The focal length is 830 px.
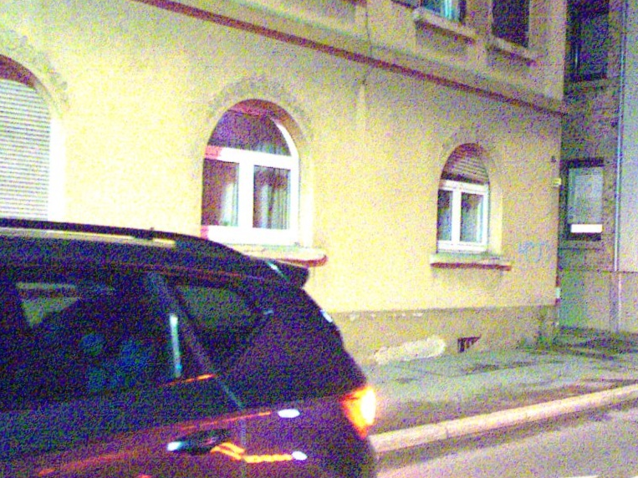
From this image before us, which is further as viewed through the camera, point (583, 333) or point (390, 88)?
point (583, 333)

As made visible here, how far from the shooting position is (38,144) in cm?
759

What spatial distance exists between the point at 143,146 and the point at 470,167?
5760mm

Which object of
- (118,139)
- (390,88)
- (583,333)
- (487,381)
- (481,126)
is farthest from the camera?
(583,333)

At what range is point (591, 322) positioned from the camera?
16392 millimetres

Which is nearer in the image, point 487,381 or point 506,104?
point 487,381

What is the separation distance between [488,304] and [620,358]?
195cm

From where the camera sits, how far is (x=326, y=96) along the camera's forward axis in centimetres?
986

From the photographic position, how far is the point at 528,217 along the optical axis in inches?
513

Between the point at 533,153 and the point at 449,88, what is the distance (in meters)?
2.29

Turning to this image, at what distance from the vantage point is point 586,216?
55.2 ft

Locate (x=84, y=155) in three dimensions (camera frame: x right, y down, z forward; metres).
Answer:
(-2.17, -0.74, 7.66)

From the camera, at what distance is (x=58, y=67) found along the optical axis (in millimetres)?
7494

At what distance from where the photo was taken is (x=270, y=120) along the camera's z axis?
998cm

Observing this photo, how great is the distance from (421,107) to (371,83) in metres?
1.00

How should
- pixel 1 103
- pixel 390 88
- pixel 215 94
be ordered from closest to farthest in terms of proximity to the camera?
1. pixel 1 103
2. pixel 215 94
3. pixel 390 88

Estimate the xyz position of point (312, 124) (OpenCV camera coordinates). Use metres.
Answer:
(-0.08, -1.29, 9.71)

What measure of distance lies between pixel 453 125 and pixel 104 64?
17.8 ft

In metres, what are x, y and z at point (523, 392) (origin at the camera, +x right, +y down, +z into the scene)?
(2.12, 1.53, 8.59)

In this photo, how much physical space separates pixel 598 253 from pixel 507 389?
27.9 feet

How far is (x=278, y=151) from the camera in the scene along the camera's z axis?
10131 millimetres

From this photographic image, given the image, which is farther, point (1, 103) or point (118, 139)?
point (118, 139)

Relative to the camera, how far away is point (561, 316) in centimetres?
1584
